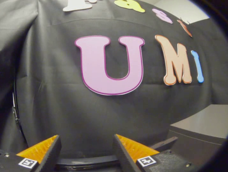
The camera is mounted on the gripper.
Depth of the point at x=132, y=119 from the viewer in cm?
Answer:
Approx. 43.2 cm.
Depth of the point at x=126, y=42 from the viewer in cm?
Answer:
Approx. 42.3 cm.
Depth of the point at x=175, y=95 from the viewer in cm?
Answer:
Approx. 48.9 cm.
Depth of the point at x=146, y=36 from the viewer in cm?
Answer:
Approx. 46.2 cm.
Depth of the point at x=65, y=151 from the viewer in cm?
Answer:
Approx. 35.4 cm.
